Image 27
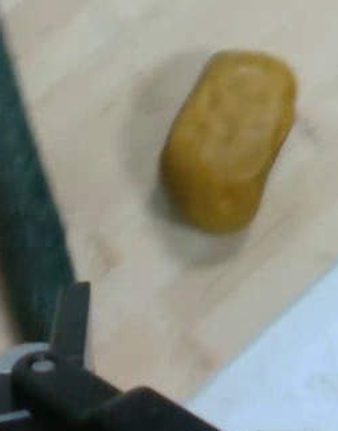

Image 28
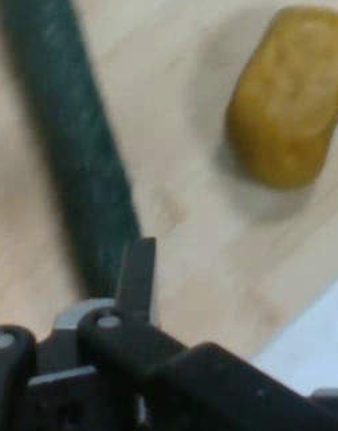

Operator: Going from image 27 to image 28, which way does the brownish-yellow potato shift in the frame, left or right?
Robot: right
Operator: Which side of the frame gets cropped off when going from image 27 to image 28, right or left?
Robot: right
